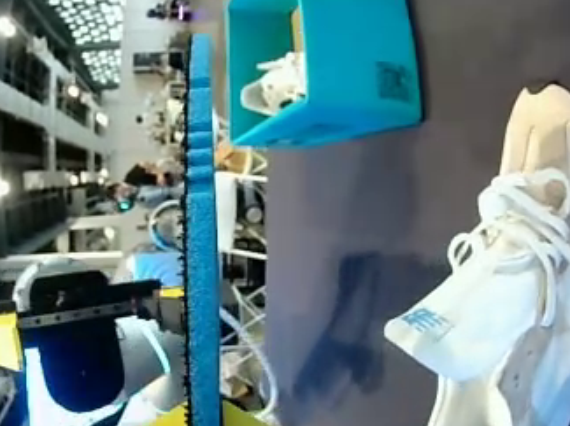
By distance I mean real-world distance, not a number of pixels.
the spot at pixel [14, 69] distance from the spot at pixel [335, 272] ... 27 feet
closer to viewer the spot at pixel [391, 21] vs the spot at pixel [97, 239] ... the spot at pixel [391, 21]
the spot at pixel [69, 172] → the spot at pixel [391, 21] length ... 26 feet
